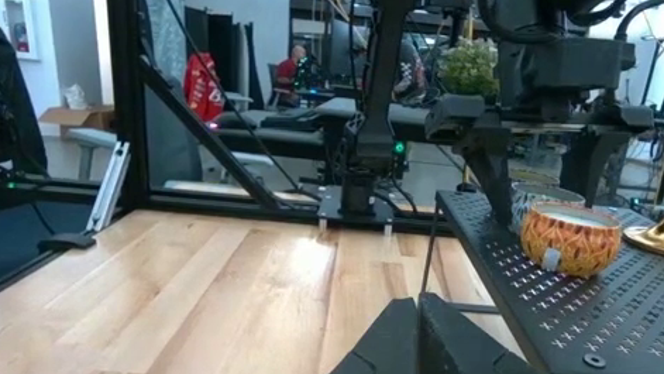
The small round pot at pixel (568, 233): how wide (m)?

About 0.060 metres.

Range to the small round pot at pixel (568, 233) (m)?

About 0.290 metres.

